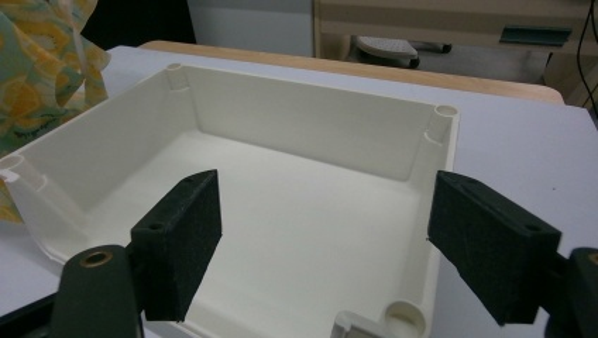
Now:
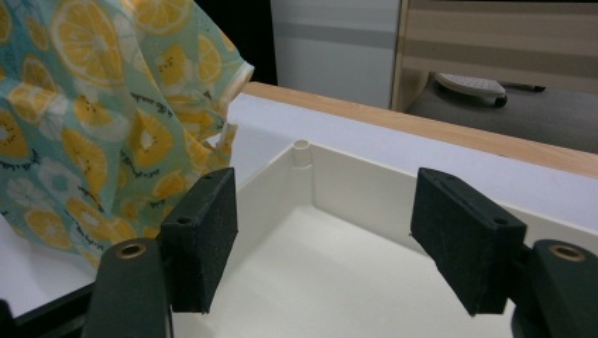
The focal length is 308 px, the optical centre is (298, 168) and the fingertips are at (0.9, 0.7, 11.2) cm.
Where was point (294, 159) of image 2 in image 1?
[169, 82]
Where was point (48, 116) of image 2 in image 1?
out of view
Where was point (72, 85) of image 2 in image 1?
out of view
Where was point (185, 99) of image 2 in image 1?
[18, 1]
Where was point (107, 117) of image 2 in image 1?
out of view
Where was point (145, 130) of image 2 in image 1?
out of view
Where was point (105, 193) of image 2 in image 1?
out of view
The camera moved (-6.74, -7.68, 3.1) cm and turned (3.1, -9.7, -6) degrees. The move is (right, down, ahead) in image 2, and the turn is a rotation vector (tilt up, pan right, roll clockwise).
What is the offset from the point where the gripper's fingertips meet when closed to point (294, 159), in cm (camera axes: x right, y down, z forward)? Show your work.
Match in image 1: (169, 82)
Lens distortion: small
Corrected for the turn = (169, 82) rotated by (-3.1, 9.7, 6) degrees = (236, 94)
Shift in y = 94 - 159 = -65 px
Pixels from centre = 94 - 168 = -74 px
Depth = (focal length * move down - pixels from centre * move ahead) / shift = (308 * (-7.68) - (-74) * 3.1) / (-65) = (-2365.44 - (-229.4)) / (-65) = -2136.04 / (-65) = 32.9 cm
Right of the camera = (x - centre x) * depth / focal length = (294 - 298) * 32.9 / 308 = -0.4 cm
Down from the camera = (y - centre y) * depth / focal length = (159 - 168) * 32.9 / 308 = -1.0 cm
From the fingertips = (right, down, depth) - fingertips = (-0.4, -1.0, 32.9) - (0.9, 0.7, 11.2) = (-1.3, -1.7, 21.7) cm
Would the fingertips close on that exact spot? no
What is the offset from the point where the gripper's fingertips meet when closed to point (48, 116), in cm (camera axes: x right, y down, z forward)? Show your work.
Match in image 1: out of view, so can't triangulate
Depth ~ 20.1 cm
Right of the camera ~ -16.5 cm
Down from the camera ~ -3.5 cm
From the fingertips = (right, down, depth) - fingertips = (-16.5, -3.5, 20.1) - (0.9, 0.7, 11.2) = (-17.4, -4.2, 8.9) cm
Would the fingertips close on that exact spot? no
